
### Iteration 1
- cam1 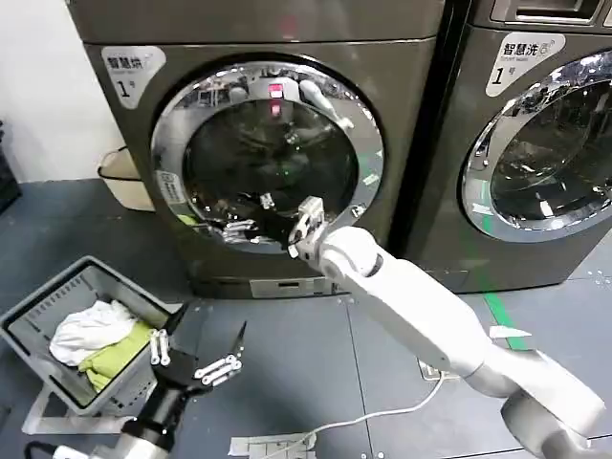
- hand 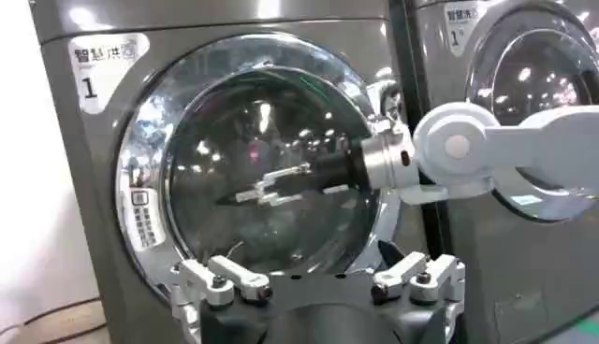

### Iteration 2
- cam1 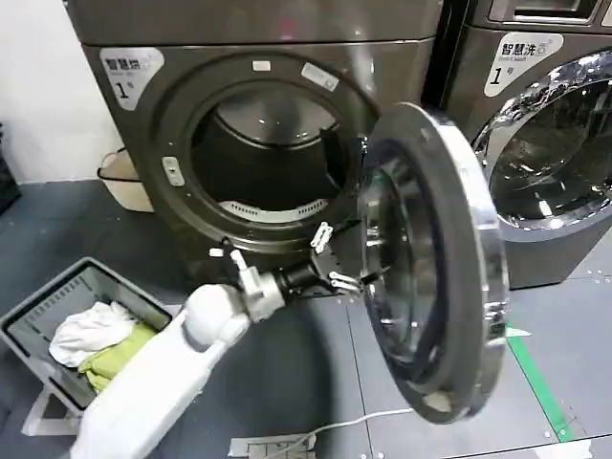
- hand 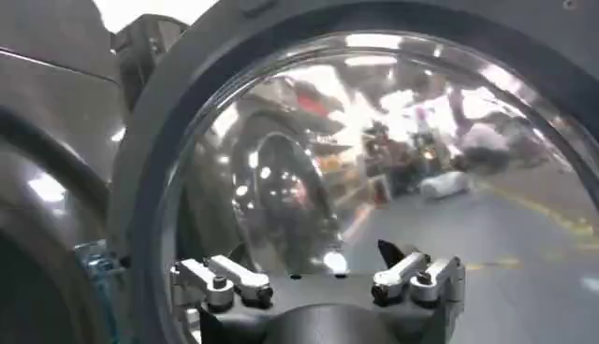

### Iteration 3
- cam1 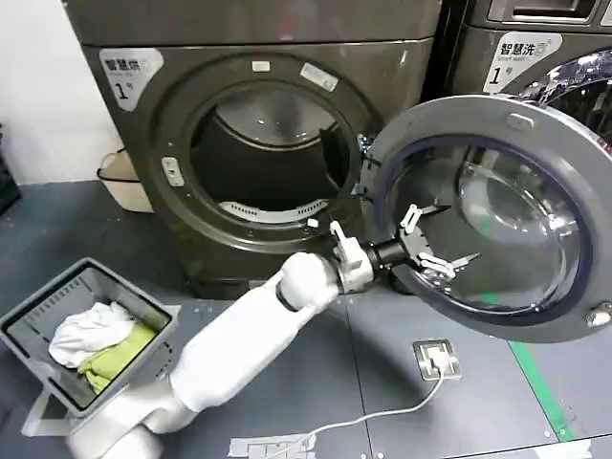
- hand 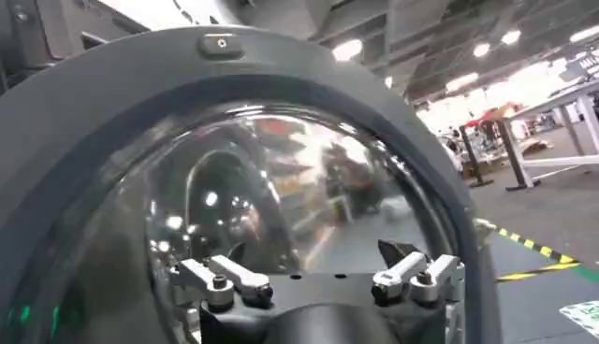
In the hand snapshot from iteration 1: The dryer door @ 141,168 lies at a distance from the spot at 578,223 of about 43.1 inches.
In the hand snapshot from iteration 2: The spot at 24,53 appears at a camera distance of 14.3 inches.
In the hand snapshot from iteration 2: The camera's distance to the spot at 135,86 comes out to 20.3 inches.
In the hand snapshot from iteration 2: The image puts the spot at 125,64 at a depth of 20.1 inches.
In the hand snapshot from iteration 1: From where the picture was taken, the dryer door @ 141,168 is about 19.8 inches away.
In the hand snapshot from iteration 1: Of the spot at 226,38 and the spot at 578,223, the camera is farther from the spot at 578,223.
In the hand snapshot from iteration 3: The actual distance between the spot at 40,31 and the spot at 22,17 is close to 0.8 inches.
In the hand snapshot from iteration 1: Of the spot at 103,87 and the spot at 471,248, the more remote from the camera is the spot at 471,248.
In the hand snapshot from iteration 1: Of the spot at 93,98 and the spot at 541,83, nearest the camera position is the spot at 93,98.
